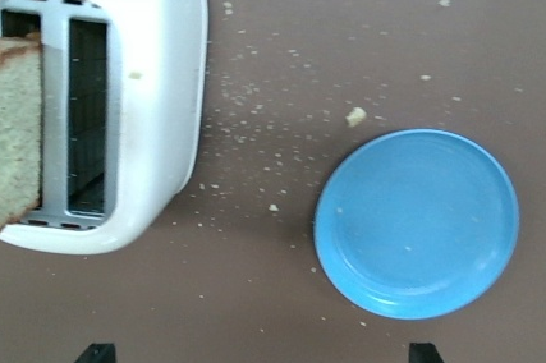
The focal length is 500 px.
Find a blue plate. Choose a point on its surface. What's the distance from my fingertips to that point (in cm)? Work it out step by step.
Where the fingertips would meet: at (264, 353), depth: about 16.4 cm
Blue plate: at (417, 215), depth: about 49.8 cm
Forward = object depth - fingertip depth = 49.8 - 16.4 = 33.4 cm
Right of the fingertips: about 13.2 cm
Down from the fingertips: about -1.3 cm
Distance = sqrt(forward^2 + right^2 + down^2) = sqrt(33.4^2 + 13.2^2 + (-1.3)^2) = 35.9 cm
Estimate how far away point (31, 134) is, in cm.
31.0
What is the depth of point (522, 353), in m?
0.55
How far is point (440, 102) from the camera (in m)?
0.47
